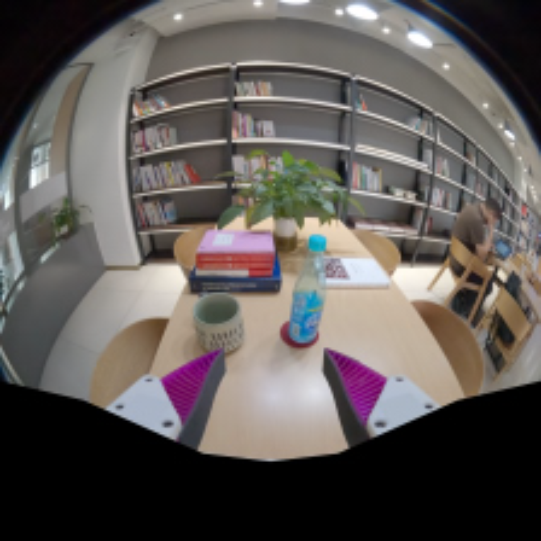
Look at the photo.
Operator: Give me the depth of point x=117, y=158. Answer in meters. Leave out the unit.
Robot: 1.41
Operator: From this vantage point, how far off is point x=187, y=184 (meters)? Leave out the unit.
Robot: 1.83
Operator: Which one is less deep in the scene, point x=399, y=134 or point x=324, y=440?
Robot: point x=324, y=440
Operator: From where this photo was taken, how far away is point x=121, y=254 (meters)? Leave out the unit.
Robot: 1.98
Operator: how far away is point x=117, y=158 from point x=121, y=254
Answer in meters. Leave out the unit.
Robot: 1.11
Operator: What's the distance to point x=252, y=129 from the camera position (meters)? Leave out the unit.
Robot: 1.59
